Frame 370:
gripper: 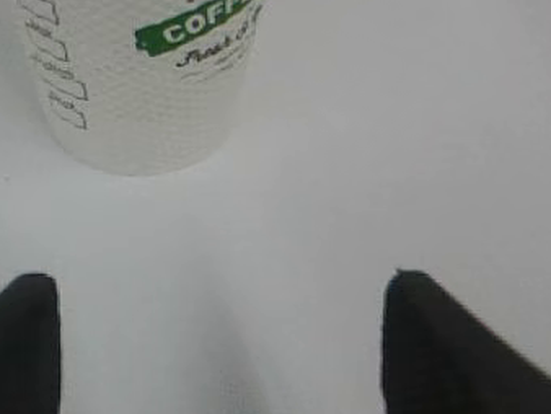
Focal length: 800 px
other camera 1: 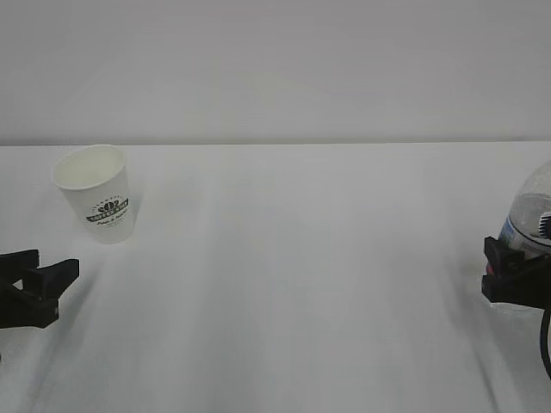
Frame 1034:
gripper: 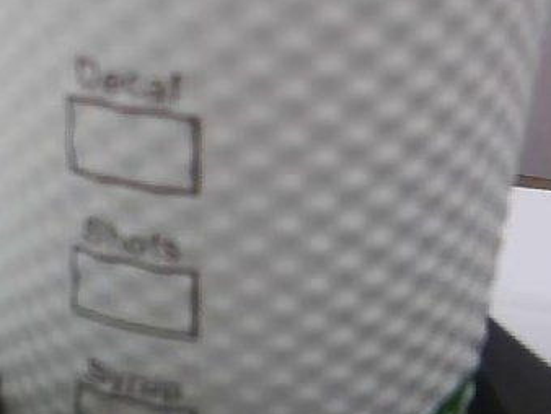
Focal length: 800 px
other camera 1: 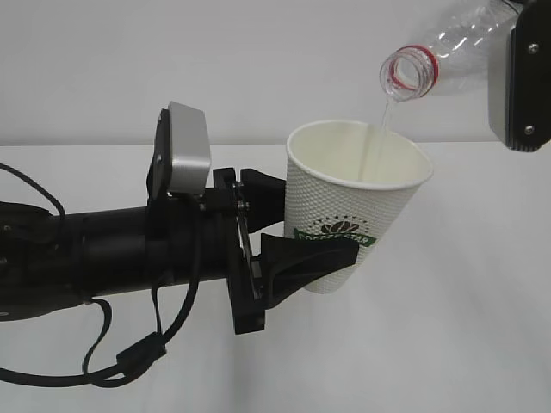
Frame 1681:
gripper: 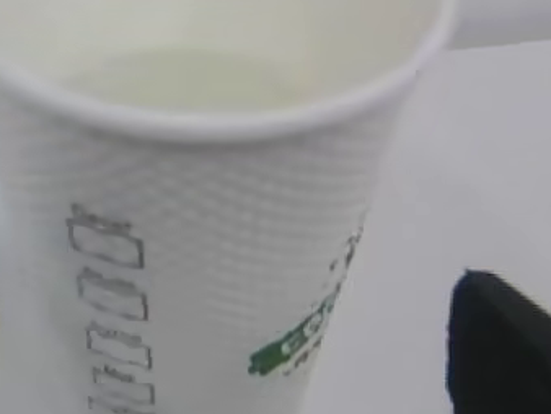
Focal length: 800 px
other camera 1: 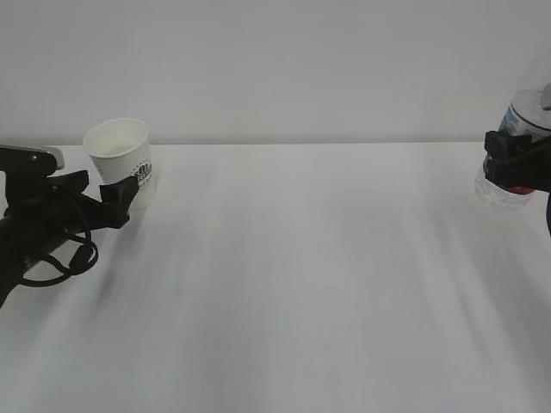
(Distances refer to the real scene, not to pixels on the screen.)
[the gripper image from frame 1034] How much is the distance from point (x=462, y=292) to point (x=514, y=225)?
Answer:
51.1 cm
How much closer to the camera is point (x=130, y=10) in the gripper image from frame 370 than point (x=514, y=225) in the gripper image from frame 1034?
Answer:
41.1 cm
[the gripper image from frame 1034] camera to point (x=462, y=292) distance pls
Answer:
8.2 cm
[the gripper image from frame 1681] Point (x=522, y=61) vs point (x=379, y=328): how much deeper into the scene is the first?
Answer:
11.6 cm
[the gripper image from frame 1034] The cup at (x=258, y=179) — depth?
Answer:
6.9 cm
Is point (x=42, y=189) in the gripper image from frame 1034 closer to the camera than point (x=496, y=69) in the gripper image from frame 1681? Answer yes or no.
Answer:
yes
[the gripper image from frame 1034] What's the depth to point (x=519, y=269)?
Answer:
52.5 cm
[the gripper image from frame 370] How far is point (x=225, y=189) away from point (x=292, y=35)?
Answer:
7.0 cm
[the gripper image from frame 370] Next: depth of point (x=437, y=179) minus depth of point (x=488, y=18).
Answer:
-4.6 cm
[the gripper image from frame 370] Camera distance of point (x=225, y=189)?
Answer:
22.3 cm
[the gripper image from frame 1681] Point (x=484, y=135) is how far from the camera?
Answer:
28.8 cm
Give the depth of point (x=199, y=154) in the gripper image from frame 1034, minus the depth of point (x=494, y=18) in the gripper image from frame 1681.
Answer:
-29.0 cm
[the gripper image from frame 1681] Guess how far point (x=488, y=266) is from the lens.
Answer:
23.8 cm
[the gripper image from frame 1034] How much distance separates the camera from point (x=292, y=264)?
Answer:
7.3 cm
